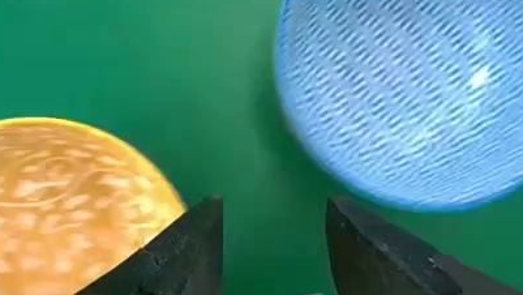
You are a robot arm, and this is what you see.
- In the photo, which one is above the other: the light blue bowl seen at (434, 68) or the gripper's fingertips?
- The light blue bowl seen at (434, 68) appears above the gripper's fingertips in the photo.
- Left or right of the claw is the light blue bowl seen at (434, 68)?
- I'm going with right.
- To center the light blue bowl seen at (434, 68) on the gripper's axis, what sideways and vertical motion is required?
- Shift 0.080 m right and 0.020 m up.
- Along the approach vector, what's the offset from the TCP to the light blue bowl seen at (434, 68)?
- Roughly 0.095 m ahead of the tips.
